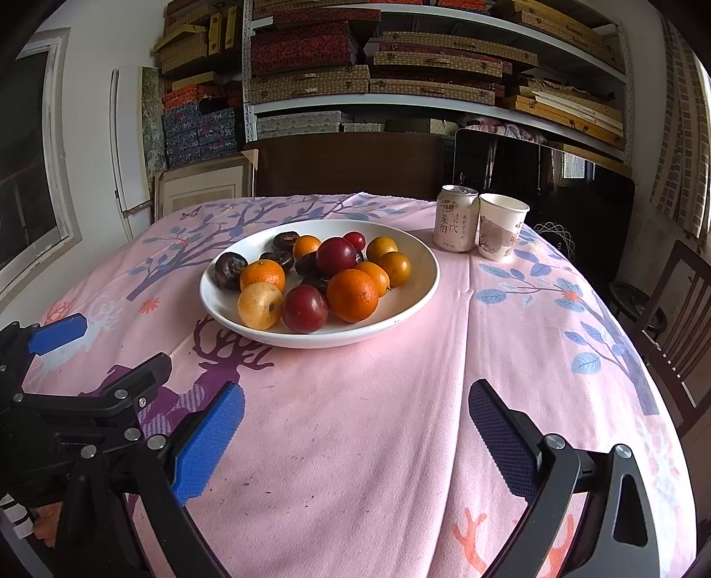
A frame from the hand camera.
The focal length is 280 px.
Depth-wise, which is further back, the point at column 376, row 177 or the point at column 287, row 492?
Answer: the point at column 376, row 177
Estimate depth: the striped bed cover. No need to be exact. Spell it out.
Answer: no striped bed cover in this image
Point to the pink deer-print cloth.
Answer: column 402, row 427
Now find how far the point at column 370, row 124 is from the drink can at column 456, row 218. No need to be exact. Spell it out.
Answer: nine hundred forty-two millimetres
